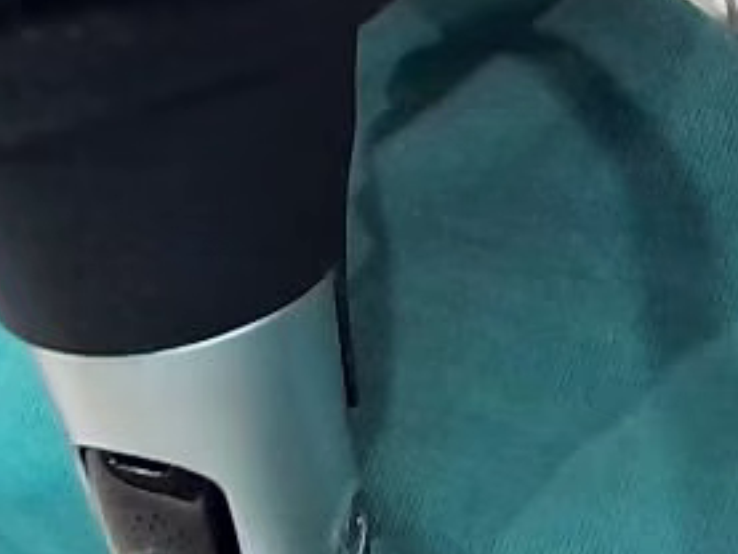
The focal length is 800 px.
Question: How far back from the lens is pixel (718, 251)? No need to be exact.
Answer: About 10cm

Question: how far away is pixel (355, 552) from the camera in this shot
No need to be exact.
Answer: About 8cm

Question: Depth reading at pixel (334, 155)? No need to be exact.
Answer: About 6cm

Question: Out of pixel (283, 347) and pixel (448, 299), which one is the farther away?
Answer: Pixel (448, 299)

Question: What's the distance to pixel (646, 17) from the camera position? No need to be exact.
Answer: About 10cm

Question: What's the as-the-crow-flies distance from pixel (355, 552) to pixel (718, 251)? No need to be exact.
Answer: About 6cm

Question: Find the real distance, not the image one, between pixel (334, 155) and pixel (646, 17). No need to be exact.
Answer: About 6cm

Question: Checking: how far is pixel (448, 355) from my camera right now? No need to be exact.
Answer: About 10cm

